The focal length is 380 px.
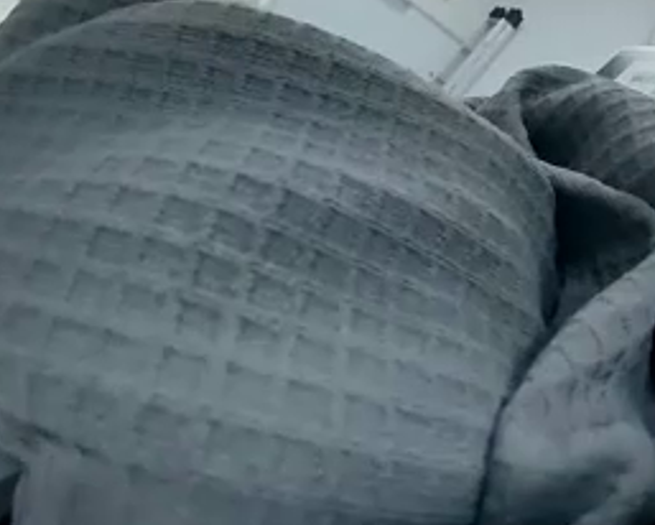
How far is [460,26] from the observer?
134.09 inches

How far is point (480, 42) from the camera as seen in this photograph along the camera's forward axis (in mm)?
3136

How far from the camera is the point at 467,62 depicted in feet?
10.483

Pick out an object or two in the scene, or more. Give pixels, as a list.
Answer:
- cloth (273, 324)

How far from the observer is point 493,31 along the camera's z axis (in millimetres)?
3027

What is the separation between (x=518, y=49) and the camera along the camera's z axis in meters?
2.909

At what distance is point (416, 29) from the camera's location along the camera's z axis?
11.174 feet

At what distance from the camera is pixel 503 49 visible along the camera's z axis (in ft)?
10.132

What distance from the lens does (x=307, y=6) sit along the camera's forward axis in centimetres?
316.9
